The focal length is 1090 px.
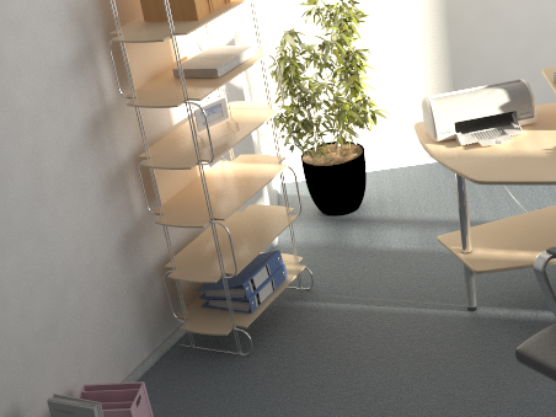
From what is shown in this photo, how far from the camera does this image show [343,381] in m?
4.28

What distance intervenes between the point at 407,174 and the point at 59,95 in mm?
2512

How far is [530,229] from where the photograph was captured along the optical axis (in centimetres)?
460

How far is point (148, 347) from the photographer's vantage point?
465 centimetres

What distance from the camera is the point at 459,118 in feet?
14.4

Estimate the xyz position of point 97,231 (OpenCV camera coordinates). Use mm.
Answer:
(-704, 94, 4313)

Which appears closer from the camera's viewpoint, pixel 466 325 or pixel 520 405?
pixel 520 405

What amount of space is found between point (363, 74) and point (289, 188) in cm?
75

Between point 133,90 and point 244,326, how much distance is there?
41.6 inches

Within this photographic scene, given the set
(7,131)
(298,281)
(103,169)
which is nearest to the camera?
(7,131)

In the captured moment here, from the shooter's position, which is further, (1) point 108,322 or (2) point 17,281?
(1) point 108,322

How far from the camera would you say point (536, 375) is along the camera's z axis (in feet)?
13.4

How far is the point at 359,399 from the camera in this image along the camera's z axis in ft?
13.6

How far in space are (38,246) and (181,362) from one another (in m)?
0.91

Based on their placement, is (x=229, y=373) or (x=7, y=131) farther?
(x=229, y=373)

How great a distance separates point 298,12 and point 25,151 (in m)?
2.33

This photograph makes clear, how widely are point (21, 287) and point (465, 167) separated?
1707 millimetres

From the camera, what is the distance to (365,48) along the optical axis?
594 centimetres

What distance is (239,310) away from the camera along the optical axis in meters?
4.66

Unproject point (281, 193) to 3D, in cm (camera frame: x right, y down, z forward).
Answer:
(2, -8, 610)

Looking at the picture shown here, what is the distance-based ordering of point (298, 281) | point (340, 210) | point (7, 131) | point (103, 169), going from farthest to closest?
1. point (340, 210)
2. point (298, 281)
3. point (103, 169)
4. point (7, 131)

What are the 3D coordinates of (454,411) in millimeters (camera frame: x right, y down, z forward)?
(654, 751, 3975)

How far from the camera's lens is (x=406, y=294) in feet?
15.9
